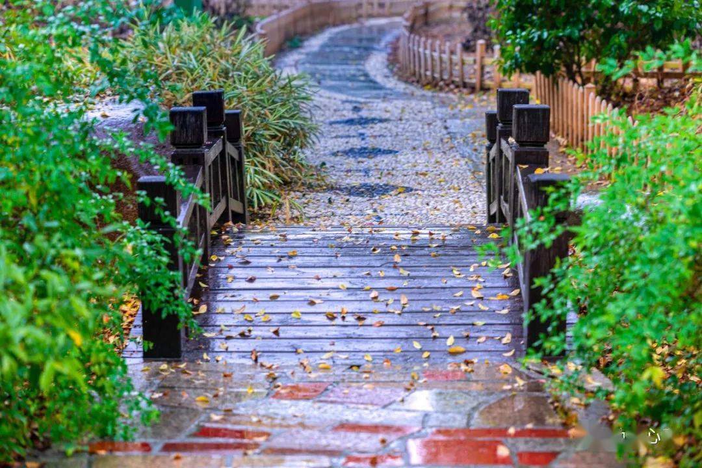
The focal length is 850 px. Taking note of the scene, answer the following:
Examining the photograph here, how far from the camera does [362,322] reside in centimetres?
498

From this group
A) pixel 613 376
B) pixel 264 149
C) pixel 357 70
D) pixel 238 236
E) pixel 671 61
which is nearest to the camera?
pixel 613 376

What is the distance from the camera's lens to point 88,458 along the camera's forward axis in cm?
345

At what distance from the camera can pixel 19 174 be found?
3.40 meters

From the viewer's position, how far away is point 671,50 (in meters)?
3.70

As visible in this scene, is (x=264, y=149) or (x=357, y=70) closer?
(x=264, y=149)

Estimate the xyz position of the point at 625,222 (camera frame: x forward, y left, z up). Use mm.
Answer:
(3600, -1164, 48)

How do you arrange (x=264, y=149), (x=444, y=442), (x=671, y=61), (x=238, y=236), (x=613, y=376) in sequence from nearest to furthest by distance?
(x=444, y=442)
(x=613, y=376)
(x=238, y=236)
(x=264, y=149)
(x=671, y=61)

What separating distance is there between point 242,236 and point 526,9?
650 centimetres

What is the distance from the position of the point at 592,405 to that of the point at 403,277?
1975mm

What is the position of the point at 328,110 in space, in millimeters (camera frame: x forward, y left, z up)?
(14688, 388, 2130)

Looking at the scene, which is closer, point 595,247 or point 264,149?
point 595,247

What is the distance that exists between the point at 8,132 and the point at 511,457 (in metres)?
2.45

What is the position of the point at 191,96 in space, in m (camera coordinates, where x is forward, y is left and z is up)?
(8.91, 1.67, 1.44)

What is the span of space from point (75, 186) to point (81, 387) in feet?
2.70

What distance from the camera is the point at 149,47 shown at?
9094 millimetres

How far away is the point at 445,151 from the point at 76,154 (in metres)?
8.01

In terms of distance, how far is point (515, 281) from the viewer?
538 cm

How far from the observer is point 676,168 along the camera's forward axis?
3.58 metres

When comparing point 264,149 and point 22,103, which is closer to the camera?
point 22,103

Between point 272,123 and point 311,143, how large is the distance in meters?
1.76

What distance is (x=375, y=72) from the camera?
19.2m

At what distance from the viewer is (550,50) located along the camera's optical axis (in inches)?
442
